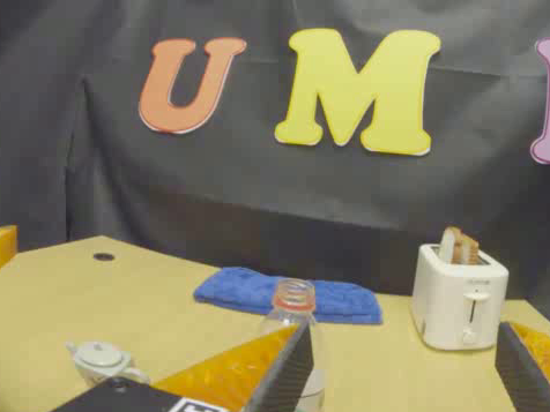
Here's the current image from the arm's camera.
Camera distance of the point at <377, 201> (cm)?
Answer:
76.7 centimetres.
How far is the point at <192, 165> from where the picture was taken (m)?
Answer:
0.996 metres.
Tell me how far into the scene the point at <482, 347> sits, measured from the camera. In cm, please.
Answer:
49.5 centimetres.
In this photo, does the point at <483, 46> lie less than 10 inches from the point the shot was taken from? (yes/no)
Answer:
No.
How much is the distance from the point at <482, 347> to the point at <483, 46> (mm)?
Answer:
689 millimetres.
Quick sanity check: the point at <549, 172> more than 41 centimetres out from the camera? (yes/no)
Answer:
Yes.
